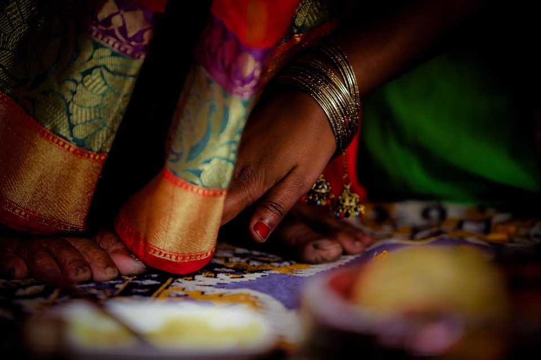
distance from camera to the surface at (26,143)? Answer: 0.509m.
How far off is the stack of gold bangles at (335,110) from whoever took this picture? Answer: 0.549m.
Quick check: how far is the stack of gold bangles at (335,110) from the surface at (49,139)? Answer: 0.197m.
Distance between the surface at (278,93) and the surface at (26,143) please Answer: 0.179m.
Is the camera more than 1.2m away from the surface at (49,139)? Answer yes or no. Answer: No.
